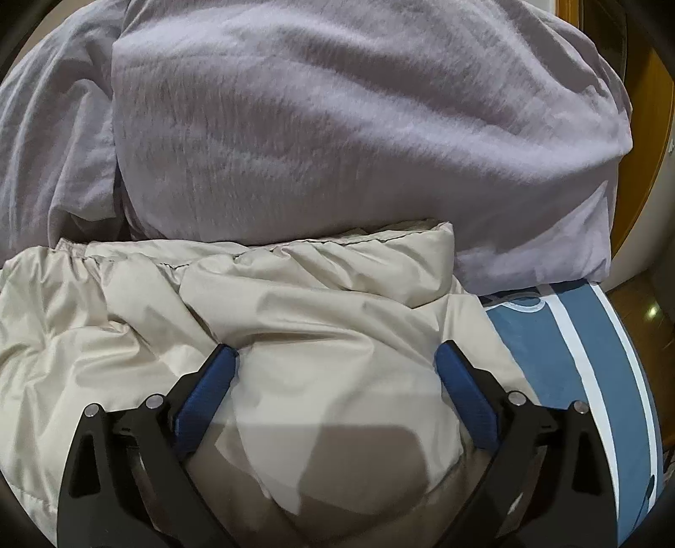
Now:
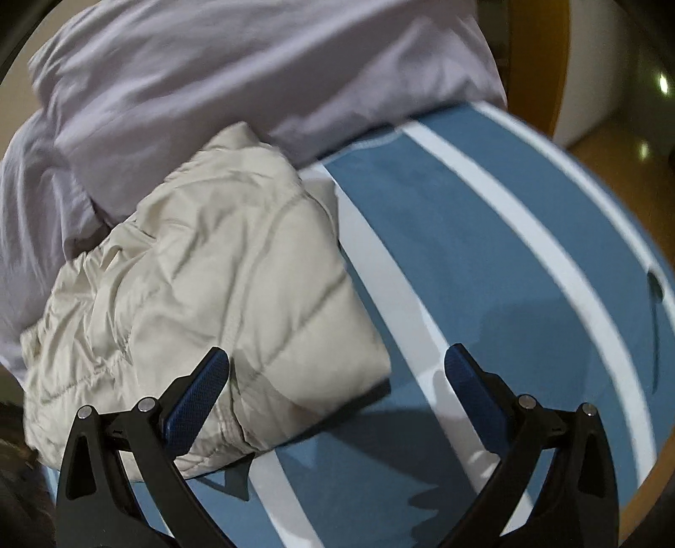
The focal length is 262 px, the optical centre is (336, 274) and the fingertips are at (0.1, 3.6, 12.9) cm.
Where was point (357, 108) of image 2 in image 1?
[537, 266]
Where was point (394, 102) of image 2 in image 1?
[561, 271]
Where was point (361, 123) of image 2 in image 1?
[529, 283]
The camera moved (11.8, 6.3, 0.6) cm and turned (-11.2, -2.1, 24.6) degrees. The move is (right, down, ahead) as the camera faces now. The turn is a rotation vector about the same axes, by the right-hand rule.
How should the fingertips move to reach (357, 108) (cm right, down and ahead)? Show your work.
In image 1: (537, 266)
Lens distortion: too large to triangulate
Depth ≈ 22.7 cm
Right of the camera ≈ 2.2 cm
Down from the camera ≈ -17.0 cm
From the fingertips = (right, down, depth) - fingertips = (2.2, -17.0, 22.7) - (0.1, 3.6, 12.9) = (2.1, -20.6, 9.8) cm
If I closed now, would that point be between the fingertips? no
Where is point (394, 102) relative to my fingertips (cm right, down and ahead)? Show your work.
In image 1: (561, 271)
Lens distortion: too large to triangulate
Depth ≈ 23.5 cm
Right of the camera ≈ 6.4 cm
Down from the camera ≈ -18.8 cm
From the fingertips = (right, down, depth) - fingertips = (6.4, -18.8, 23.5) - (0.1, 3.6, 12.9) = (6.3, -22.4, 10.6) cm
If I closed now, would that point be between the fingertips? no
